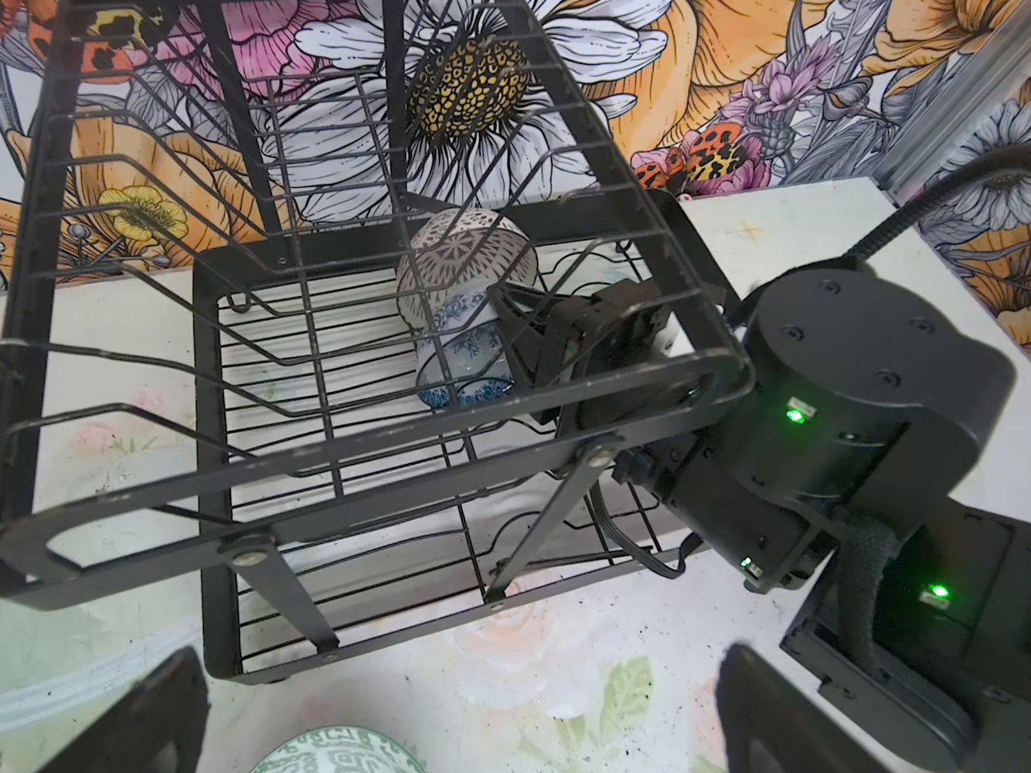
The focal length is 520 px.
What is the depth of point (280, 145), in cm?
41.3
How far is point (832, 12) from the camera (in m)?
0.459
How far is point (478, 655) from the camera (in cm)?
34.0
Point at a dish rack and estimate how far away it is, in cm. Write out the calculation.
Pixel: (367, 518)
Edge pixels: (12, 275), (746, 361)
Apparent span = √((746 - 12)² + (361 - 275)²) = 739 px
Actual span ≈ 21.8 cm
Depth = focal length × actual span / apparent span = 520 × 21.8 / 739 = 15.3 cm
